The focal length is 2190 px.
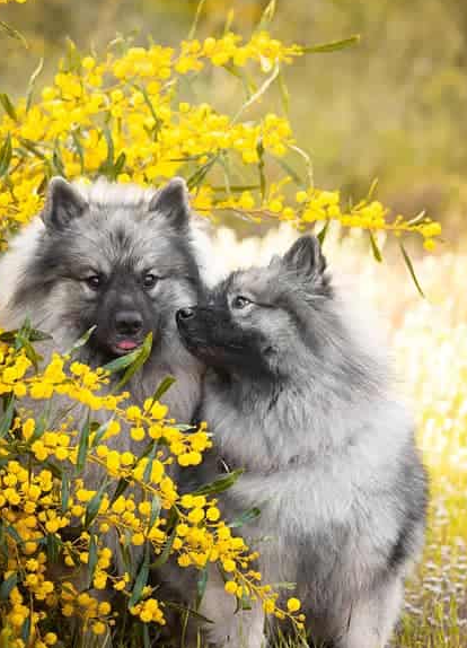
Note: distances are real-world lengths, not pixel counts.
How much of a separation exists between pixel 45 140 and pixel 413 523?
1.89m

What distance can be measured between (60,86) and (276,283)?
1.19 meters

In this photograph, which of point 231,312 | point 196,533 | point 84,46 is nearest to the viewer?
point 196,533

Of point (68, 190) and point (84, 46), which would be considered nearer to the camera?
point (68, 190)

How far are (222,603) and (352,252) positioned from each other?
773 cm

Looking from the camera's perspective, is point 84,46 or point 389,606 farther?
point 84,46

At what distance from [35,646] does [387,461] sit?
120cm

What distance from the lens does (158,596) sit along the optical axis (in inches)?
276

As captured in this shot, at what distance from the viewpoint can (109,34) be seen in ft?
70.2

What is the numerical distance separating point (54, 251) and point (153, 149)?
1.90 feet

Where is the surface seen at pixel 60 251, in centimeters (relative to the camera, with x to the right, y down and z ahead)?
(-55, -23, 691)

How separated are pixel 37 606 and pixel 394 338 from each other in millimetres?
4541

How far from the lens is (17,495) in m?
5.48

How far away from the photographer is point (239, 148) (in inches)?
285

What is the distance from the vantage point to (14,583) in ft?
18.9

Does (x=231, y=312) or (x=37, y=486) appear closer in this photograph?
(x=37, y=486)

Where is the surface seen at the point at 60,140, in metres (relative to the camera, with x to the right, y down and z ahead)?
(-0.59, -0.62, 7.46)

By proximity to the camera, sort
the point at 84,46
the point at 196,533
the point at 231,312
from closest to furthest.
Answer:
the point at 196,533, the point at 231,312, the point at 84,46

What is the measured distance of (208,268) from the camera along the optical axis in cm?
728

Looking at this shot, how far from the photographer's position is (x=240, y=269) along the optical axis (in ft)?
22.4

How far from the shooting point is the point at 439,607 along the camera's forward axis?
7324 millimetres

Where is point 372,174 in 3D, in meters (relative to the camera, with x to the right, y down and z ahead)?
(1.19, -1.28, 18.79)

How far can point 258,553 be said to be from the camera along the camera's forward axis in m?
6.31
